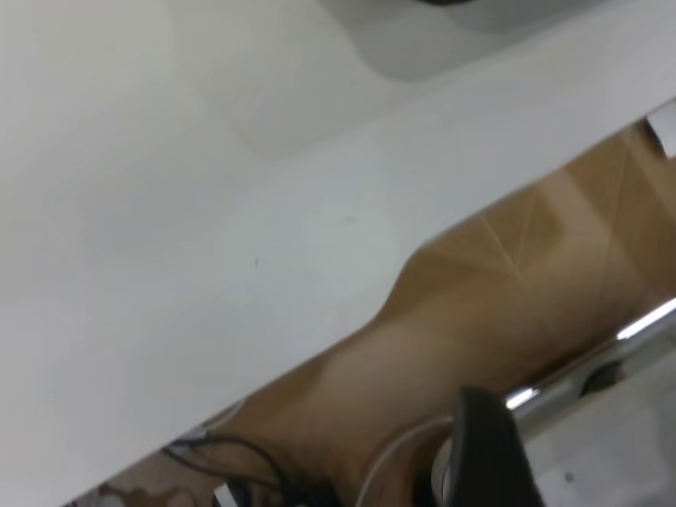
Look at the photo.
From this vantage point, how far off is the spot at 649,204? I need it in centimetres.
approximately 133.0 cm
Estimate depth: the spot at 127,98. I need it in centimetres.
approximately 45.1 cm
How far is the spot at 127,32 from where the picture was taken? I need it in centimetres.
approximately 45.6 cm
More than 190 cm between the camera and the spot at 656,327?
no
